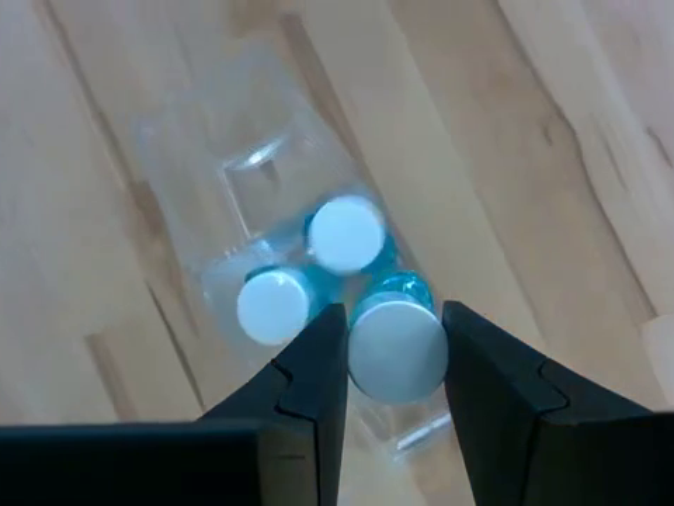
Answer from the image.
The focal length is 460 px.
I'd like to know the width of the white cap at (347, 231). (Unit: mm) Reply in plain English. -> Approximately 27 mm.
what is distance of the white cap at (347, 231) to the camera
(Unit: mm) Reply in plain English. -> Looks like 156 mm.
